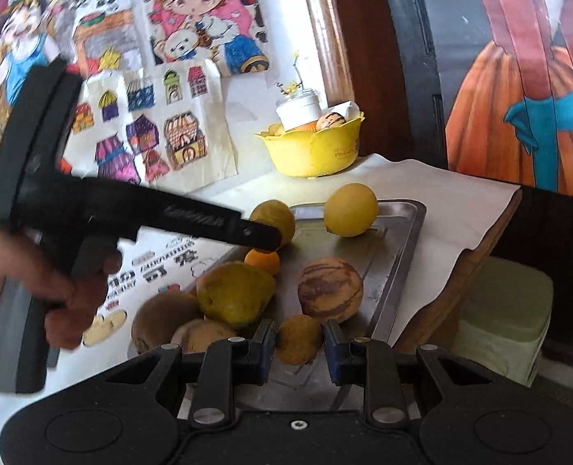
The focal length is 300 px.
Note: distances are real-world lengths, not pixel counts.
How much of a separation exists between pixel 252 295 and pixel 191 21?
55.3 centimetres

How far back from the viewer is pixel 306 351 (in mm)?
128

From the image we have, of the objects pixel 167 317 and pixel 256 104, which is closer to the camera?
pixel 167 317

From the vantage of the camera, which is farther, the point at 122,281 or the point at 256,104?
the point at 256,104

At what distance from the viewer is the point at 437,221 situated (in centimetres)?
32.8

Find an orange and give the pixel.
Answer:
(262,261)

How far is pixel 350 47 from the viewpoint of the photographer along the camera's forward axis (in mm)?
552

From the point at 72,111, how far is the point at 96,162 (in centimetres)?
40.5

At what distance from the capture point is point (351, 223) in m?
0.306

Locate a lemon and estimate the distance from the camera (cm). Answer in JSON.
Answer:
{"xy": [349, 215], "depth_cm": 30.4}

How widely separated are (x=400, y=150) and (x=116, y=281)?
0.701 m

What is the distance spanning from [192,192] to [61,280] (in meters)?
0.462

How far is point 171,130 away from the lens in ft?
1.684

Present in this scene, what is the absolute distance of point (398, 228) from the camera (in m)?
0.314

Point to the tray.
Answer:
(399, 250)

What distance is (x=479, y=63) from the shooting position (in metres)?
0.512

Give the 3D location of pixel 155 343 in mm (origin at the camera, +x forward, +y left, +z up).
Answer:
(196, 96, -78)

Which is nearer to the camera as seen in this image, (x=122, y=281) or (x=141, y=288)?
(x=141, y=288)

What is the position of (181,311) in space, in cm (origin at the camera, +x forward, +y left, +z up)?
(21.2, 7.8, -5.7)

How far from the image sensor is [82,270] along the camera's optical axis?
14.2 cm
